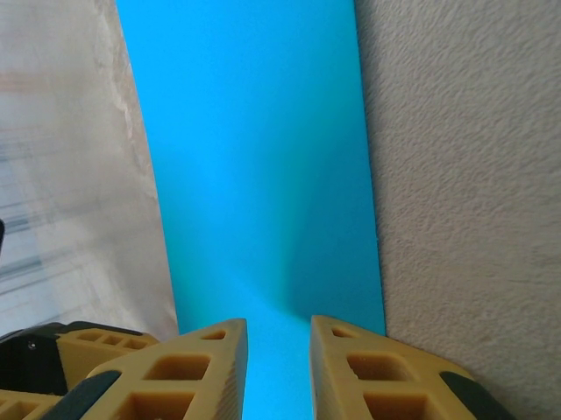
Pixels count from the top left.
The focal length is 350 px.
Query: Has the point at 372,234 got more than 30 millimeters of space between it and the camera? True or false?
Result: true
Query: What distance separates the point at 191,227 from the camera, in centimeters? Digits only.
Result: 12.9
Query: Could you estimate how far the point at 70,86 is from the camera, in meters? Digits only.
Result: 0.193
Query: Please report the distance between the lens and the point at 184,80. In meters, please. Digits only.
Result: 0.106
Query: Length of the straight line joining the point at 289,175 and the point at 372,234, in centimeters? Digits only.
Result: 2.5
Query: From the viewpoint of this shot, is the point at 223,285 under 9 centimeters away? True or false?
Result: false
